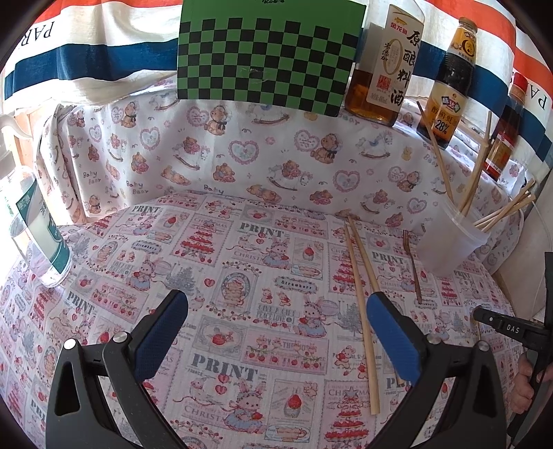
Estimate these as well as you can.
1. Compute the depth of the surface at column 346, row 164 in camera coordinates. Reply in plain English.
From the lens, the surface at column 346, row 164 is about 0.242m away.
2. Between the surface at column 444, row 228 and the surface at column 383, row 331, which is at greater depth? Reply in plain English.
Between the surface at column 444, row 228 and the surface at column 383, row 331, the greater distance from the camera belongs to the surface at column 444, row 228.
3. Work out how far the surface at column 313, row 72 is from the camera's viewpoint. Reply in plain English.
The camera sees the surface at column 313, row 72 at a depth of 0.155m.
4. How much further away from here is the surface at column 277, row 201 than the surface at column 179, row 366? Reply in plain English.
In this image, the surface at column 277, row 201 is behind the surface at column 179, row 366 by roughly 0.162m.
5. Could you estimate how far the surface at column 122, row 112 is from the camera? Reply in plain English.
The camera is separated from the surface at column 122, row 112 by 0.199m.
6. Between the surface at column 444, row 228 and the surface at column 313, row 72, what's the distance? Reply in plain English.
Straight-line distance, the surface at column 444, row 228 to the surface at column 313, row 72: 0.247m.
